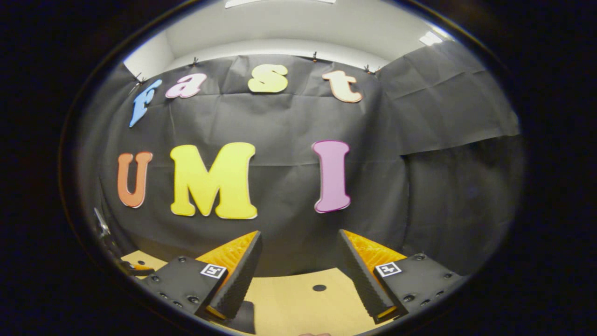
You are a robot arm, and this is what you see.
Tell me the distance from the viewpoint to the spot at pixel (328, 157). I need it in cm. Round it.
55cm
Is the distance from the camera to the spot at pixel (298, 185) greater than the distance to the spot at pixel (403, 176)?
no
Measure the straight-line distance from the spot at pixel (330, 88) to the spot at pixel (341, 269). I need it in cm. Round it.
101cm
How far is the spot at pixel (327, 110) from me, looking through this camera? I need it in cm. Round it.
60cm
Is the spot at pixel (222, 129) more than 30cm from where the picture was taken?
yes
How far is the spot at pixel (330, 88) from where the picture was taken? I need it in cm. Round it.
62cm
What distance is the spot at pixel (341, 269) from the camera at? I need it in cm. Round it.
56cm
